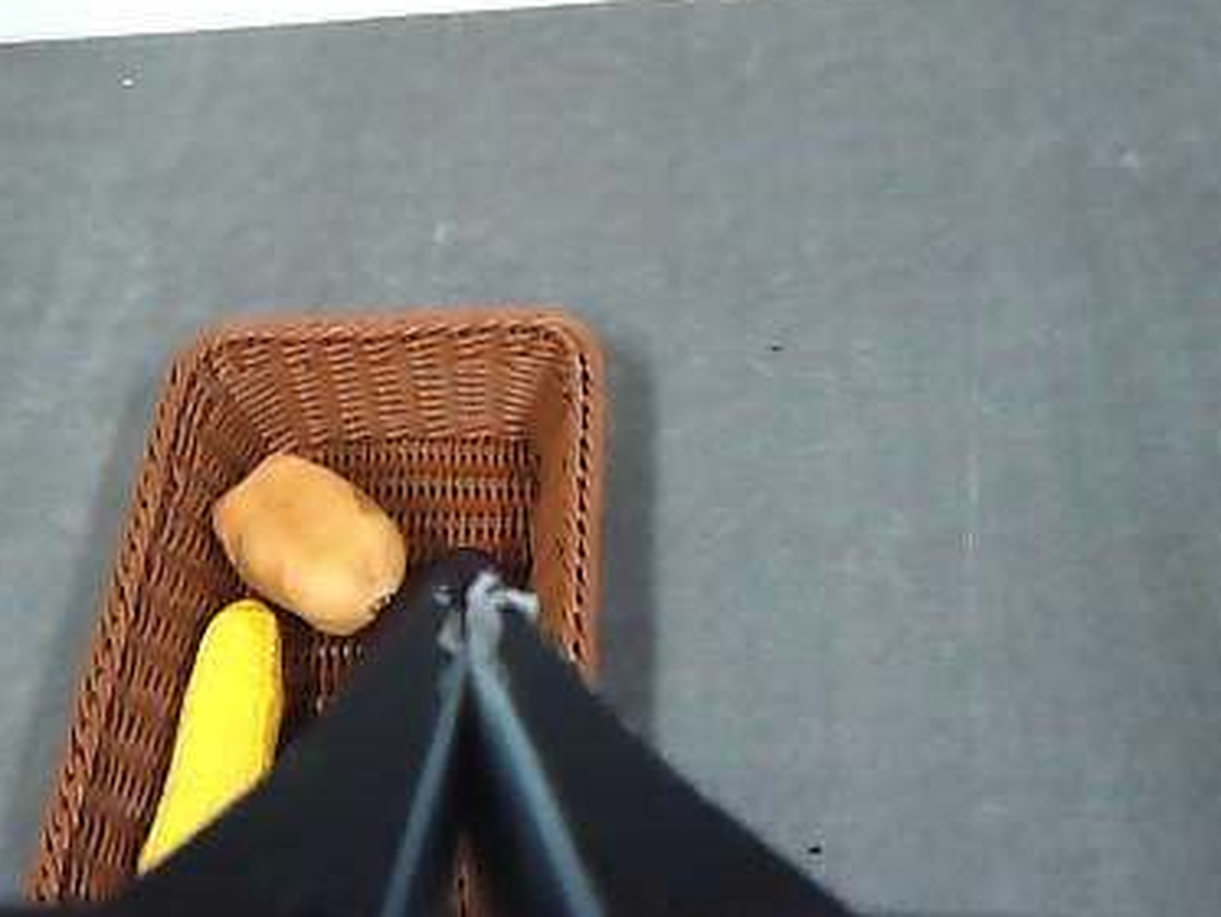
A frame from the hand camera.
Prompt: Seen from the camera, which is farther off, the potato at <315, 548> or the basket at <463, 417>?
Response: the basket

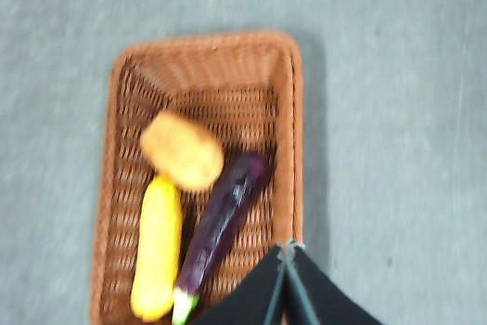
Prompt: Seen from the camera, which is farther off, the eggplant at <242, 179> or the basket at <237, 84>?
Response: the basket

